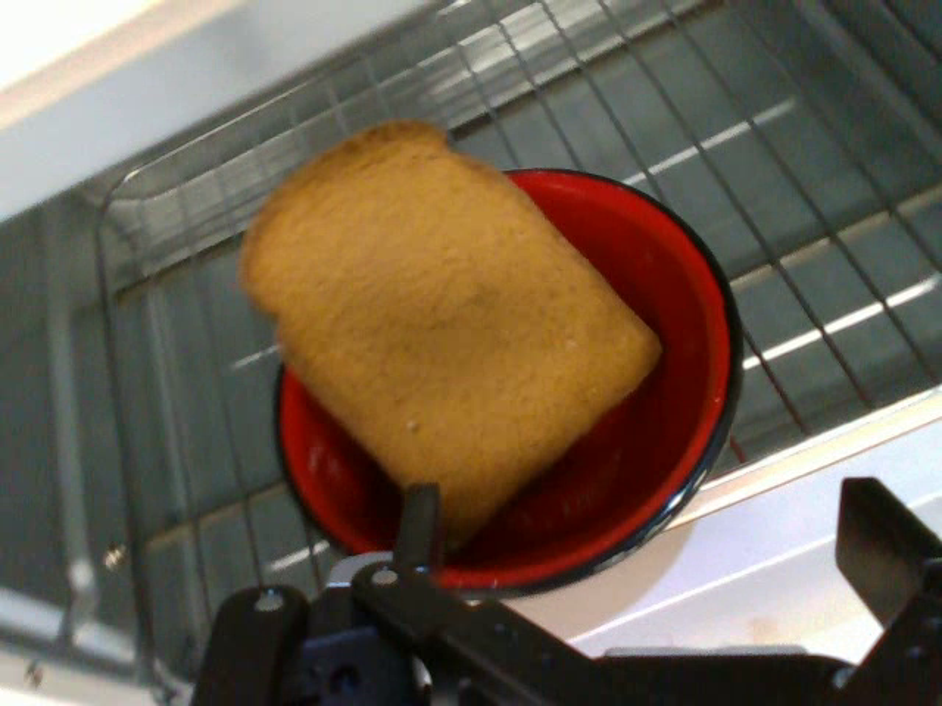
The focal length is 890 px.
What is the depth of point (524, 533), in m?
0.31
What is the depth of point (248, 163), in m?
0.47
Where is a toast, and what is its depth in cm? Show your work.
Pixel: (443, 315)
Endpoints: (306, 165), (563, 454)
Size in the image = √((563 - 306)² + (454 - 165)²) = 387 px
Real size ≈ 13.4 cm
Depth = focal length × real size / size in the image = 890 × 13.4 / 387 = 30.8 cm
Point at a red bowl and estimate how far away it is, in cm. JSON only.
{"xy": [670, 355], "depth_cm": 30.8}
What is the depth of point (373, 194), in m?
0.31
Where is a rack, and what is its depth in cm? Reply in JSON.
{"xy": [824, 221], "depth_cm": 36.5}
